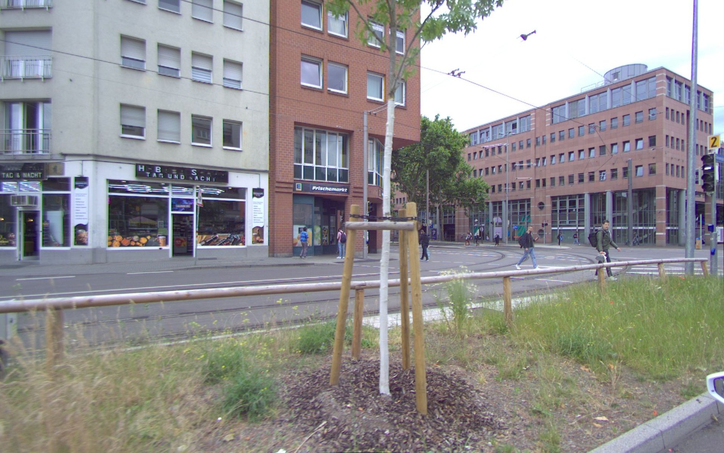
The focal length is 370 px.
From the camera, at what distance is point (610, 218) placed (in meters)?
52.5

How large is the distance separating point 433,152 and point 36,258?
115ft

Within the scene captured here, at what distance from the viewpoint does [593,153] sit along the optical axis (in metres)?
49.9

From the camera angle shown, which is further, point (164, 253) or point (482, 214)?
point (482, 214)

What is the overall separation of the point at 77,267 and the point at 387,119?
1633cm

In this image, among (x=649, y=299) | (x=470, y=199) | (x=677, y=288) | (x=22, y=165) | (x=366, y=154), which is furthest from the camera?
(x=470, y=199)

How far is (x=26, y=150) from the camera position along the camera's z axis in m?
15.9

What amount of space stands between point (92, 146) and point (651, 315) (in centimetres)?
1948

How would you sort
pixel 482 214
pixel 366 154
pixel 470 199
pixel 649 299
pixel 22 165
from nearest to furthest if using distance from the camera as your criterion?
pixel 649 299 < pixel 22 165 < pixel 366 154 < pixel 470 199 < pixel 482 214

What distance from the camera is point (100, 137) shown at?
52.8 ft

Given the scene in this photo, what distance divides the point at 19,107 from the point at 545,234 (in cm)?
5821

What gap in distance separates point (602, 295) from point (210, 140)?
703 inches

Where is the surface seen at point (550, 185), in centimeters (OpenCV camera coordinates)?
(2758, -625, 5508)

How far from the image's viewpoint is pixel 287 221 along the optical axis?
67.6ft

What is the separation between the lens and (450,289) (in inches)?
191

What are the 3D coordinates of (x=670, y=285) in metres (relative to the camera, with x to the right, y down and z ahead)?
(5.46, 0.97, 6.63)

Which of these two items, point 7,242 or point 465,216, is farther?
point 465,216

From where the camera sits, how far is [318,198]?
23063 mm

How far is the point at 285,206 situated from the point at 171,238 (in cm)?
668

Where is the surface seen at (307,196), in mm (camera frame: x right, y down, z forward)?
(-3379, -1845, 21741)

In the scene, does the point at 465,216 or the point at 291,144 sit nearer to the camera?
the point at 291,144

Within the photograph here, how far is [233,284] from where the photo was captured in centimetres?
1011

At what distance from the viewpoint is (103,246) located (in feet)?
53.5
